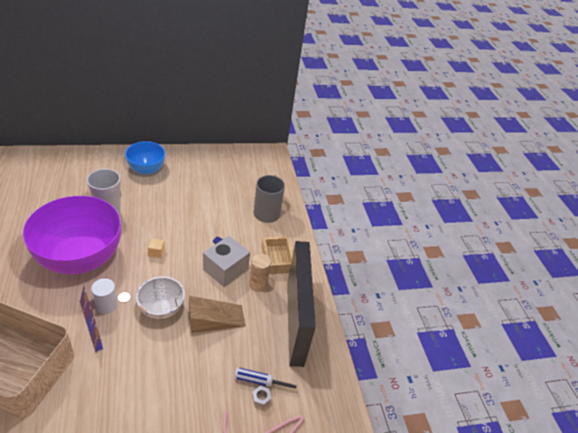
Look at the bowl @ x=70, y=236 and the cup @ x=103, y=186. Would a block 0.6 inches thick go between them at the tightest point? no
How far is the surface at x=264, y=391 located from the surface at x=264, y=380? 0.8 inches
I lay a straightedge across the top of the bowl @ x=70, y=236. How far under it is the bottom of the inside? 3.4 inches
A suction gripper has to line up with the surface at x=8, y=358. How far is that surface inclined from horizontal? 0 deg
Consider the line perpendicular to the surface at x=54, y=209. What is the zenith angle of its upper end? 83 deg
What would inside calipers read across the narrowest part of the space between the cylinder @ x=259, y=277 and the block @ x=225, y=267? 1.1 inches
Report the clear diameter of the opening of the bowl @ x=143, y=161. 3.9 inches
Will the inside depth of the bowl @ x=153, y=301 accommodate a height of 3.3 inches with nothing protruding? no
